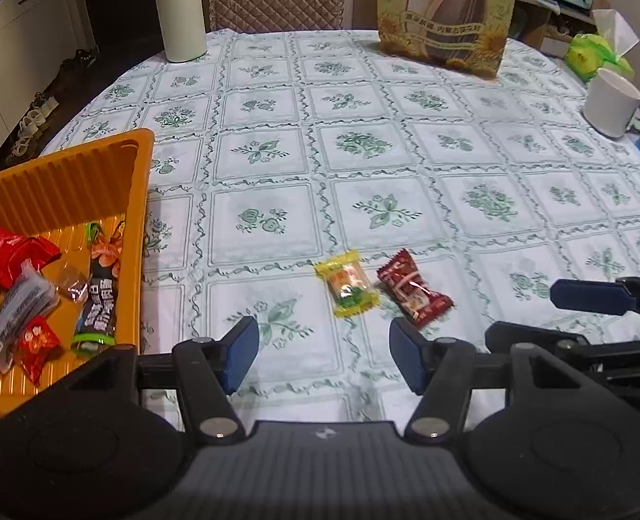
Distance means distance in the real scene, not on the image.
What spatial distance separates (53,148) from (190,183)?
0.232 meters

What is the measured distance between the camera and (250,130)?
1.141 feet

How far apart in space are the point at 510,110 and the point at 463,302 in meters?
0.313

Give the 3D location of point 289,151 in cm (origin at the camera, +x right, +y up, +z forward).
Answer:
(-2.9, 10.2, 32.8)

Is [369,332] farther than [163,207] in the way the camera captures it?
No

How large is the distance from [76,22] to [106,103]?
2.776 metres

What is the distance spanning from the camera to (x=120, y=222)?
255 mm

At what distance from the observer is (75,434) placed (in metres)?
0.051

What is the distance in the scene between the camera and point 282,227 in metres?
0.276

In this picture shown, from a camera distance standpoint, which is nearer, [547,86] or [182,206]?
[182,206]

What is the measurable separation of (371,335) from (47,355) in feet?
0.768

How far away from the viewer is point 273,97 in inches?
15.23

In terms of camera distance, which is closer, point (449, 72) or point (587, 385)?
point (587, 385)

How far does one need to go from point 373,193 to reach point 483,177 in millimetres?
117

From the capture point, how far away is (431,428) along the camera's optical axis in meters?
0.061

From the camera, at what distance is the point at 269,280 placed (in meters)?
0.249

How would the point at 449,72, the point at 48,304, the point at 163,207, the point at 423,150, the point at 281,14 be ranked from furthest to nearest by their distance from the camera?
the point at 281,14
the point at 449,72
the point at 423,150
the point at 163,207
the point at 48,304

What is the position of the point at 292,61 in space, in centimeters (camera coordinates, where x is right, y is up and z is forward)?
(-3.9, 27.2, 44.3)

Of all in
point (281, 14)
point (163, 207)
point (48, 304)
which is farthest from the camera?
point (281, 14)

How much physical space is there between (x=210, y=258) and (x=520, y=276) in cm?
24.0

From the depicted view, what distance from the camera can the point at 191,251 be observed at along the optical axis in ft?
0.859

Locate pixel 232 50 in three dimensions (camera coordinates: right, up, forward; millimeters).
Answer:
(-133, 313, 465)

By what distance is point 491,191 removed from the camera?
12.08 inches
